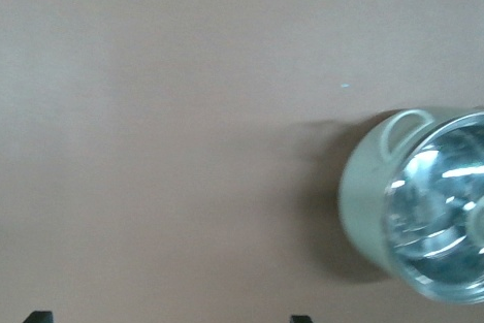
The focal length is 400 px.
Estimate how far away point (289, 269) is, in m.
0.623
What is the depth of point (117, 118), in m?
0.557
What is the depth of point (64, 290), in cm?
59.5
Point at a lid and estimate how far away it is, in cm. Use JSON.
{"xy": [454, 212], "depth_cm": 56.8}
